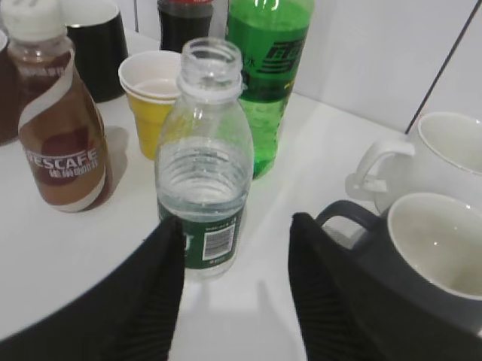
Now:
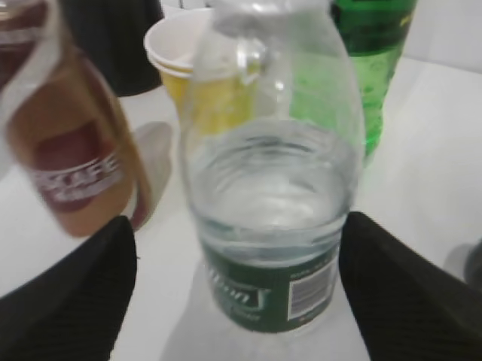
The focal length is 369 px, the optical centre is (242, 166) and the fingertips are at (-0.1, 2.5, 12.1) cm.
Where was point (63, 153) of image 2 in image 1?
[63, 145]
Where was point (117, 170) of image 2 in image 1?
[96, 159]
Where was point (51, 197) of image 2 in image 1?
[48, 173]
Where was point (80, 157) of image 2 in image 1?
[72, 149]
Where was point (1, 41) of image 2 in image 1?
[41, 74]
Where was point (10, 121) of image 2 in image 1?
[29, 123]
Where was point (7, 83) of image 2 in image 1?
[34, 99]
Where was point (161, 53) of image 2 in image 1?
[129, 80]
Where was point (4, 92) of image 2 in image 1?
[29, 105]
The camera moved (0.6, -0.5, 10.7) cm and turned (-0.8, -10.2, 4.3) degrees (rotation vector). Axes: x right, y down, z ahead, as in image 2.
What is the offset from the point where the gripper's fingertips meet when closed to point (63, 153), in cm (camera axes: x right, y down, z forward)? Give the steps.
Same point in image 1: (63, 145)
Lens distortion: small
Without the rotation = (63, 145) rotated by (0.8, 10.2, -4.3) degrees = (137, 152)
Disparity in x = 137 − 63 = 74 px
Pixels from centre = 137 − 242 = -105 px
Depth = (focal length × move right − pixels from centre × move ahead) / disparity = (369 × 0.6 − (-105) × 10.7) / 74 = (221.4 − (-1123.5)) / 74 = 1344.9 / 74 = 18.2 cm
Right of the camera = (x − centre x) × depth / focal length = (63 − 242) × 18.2 / 369 = -8.8 cm
Down from the camera = (y − centre y) × depth / focal length = (153 − 166) × 18.2 / 369 = -0.6 cm
From the fingertips = (right, down, depth) − fingertips = (-8.8, -0.6, 18.2) − (-0.1, 2.5, 12.1) = (-8.7, -3.1, 6.1) cm
Between the fingers? no
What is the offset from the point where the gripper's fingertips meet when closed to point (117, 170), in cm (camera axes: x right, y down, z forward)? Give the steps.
Same point in image 1: (96, 159)
Lens distortion: small
Without the rotation = (96, 159) rotated by (0.8, 10.2, -4.3) degrees = (167, 162)
Disparity in x = 167 − 117 = 50 px
Pixels from centre = 167 − 242 = -75 px
Depth = (focal length × move right − pixels from centre × move ahead) / disparity = (369 × 0.6 − (-75) × 10.7) / 50 = (221.4 − (-802.5)) / 50 = 1023.9 / 50 = 20.5 cm
Right of the camera = (x − centre x) × depth / focal length = (117 − 242) × 20.5 / 369 = -6.9 cm
Down from the camera = (y − centre y) × depth / focal length = (170 − 166) × 20.5 / 369 = 0.2 cm
From the fingertips = (right, down, depth) − fingertips = (-6.9, 0.2, 20.5) − (-0.1, 2.5, 12.1) = (-6.8, -2.3, 8.4) cm
Between the fingers? no
